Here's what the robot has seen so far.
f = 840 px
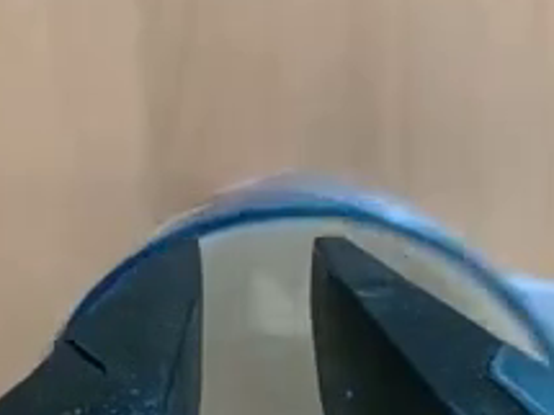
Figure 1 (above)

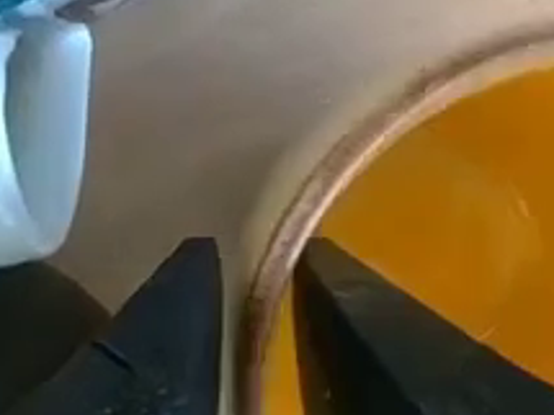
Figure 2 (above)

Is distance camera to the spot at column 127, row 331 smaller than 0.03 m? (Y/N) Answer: N
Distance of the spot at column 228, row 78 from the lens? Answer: 0.198 m
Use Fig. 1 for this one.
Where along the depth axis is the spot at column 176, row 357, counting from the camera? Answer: 0.073 m
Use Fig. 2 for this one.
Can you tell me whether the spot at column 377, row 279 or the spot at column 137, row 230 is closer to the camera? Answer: the spot at column 377, row 279
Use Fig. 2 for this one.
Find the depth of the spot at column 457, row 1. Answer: 0.199 m
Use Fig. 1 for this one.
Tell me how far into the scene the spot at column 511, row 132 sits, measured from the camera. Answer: 0.235 m
